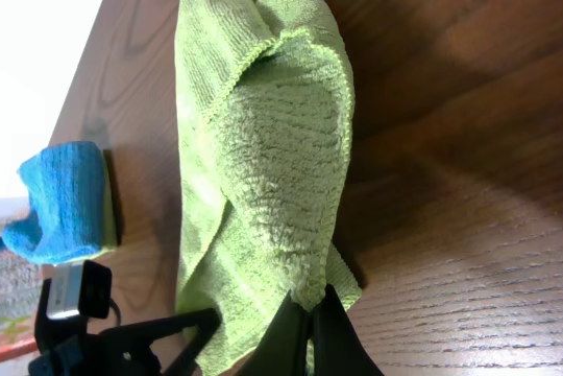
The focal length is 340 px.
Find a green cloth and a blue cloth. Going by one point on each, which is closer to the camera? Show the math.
Green cloth: at (264, 68), depth ≈ 14.3 cm
Blue cloth: at (55, 236), depth ≈ 38.4 cm
Comparison: 14.3 < 38.4
Closer: green cloth
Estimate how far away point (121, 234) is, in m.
0.412
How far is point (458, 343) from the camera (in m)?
0.139
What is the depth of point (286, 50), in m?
0.143
